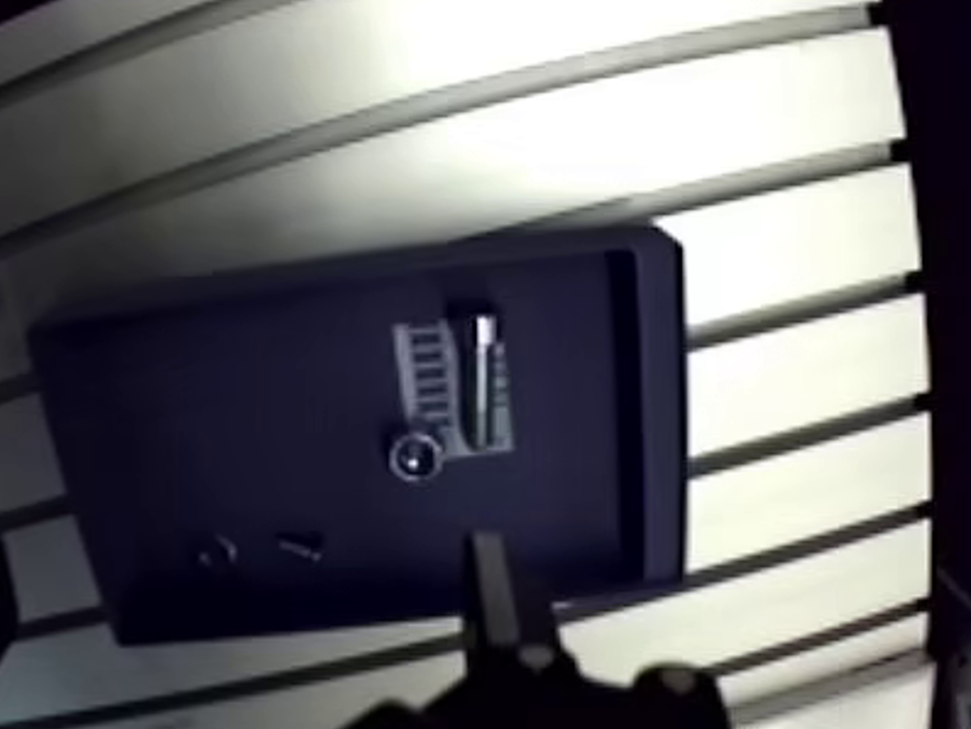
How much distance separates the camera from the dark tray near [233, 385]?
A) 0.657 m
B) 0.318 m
B) 0.318 m
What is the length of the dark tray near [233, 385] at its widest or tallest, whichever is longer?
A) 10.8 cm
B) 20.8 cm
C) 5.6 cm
B) 20.8 cm
